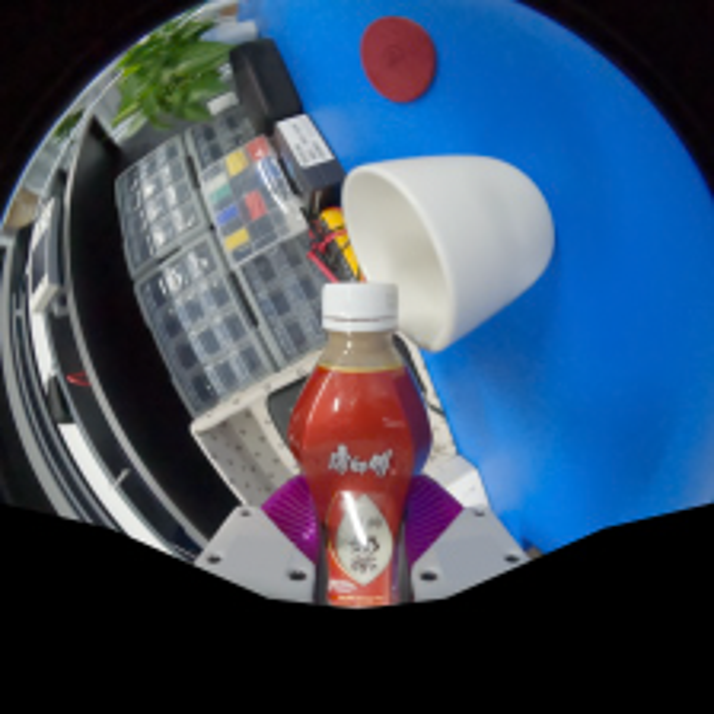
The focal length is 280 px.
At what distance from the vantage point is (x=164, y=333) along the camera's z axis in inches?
15.44

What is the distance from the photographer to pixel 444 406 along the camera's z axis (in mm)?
403

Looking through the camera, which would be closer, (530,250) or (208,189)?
(530,250)

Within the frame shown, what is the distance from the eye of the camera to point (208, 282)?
40.3 centimetres

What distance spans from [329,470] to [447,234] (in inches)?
3.50

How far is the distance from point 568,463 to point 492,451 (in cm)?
14.6

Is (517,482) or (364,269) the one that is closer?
(364,269)

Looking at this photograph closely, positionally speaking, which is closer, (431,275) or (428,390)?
(431,275)

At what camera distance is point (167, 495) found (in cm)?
29.7

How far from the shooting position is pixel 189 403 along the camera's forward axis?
0.414 m

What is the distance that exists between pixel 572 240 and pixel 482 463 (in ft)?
1.126

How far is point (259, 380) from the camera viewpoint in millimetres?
426

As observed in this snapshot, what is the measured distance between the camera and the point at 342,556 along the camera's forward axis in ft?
0.320

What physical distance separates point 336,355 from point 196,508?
0.444m

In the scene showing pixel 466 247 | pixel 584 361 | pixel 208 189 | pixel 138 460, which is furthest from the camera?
pixel 208 189

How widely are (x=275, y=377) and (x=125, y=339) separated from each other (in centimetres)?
32.5

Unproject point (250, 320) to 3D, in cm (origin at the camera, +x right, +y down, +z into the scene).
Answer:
(-17.6, -5.7, 42.6)

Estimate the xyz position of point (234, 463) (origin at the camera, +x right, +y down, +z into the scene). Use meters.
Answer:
(-0.199, 0.173, 0.390)

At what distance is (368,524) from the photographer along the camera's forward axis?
9.6cm

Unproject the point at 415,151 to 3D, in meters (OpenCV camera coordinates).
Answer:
(0.044, -0.159, 0.170)

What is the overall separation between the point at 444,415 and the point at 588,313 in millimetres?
323

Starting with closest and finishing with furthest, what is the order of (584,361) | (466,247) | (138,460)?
(466,247), (584,361), (138,460)

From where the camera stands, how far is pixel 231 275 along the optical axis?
1.347 ft
